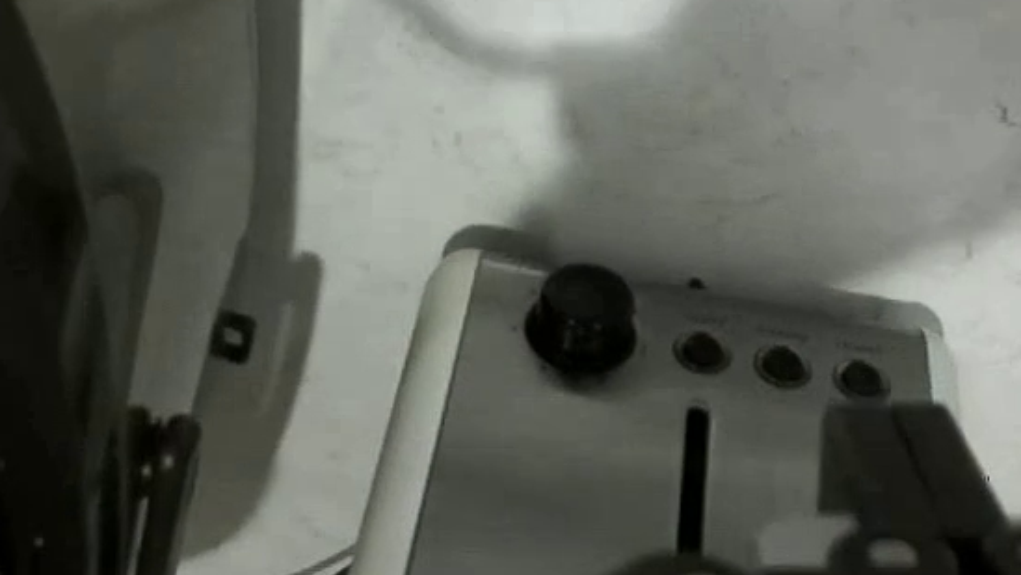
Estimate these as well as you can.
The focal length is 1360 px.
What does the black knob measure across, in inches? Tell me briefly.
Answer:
Best guess: 1.1 in.
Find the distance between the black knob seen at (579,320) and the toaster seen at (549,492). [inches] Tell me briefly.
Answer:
That's roughly 1.8 in.
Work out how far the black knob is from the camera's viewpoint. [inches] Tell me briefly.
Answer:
It's roughly 13.7 in from the lens.
